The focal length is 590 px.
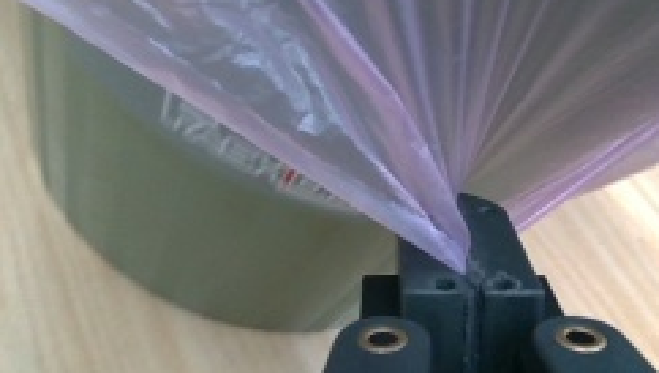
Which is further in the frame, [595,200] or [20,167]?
[595,200]

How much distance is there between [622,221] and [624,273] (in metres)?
0.039

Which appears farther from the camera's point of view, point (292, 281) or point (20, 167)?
point (20, 167)

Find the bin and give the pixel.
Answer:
(178, 230)

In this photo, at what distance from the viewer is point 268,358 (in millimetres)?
187

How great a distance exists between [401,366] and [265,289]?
10.8 cm

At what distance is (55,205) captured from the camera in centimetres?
19.2

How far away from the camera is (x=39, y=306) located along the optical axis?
0.172 meters

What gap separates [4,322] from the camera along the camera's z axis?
166 mm

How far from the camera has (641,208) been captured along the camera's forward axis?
1.100ft

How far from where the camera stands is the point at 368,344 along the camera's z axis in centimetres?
6.9

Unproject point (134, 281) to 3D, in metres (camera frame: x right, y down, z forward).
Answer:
(-0.058, 0.029, 0.186)

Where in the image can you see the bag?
(505, 25)

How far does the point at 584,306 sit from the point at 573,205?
6.5 cm

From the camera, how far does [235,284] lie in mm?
169

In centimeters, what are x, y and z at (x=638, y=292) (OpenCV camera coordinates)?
(15.8, 5.4, 28.5)

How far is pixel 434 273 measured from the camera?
0.086 metres

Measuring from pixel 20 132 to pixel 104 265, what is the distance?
0.055 meters

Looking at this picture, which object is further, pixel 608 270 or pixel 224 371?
pixel 608 270
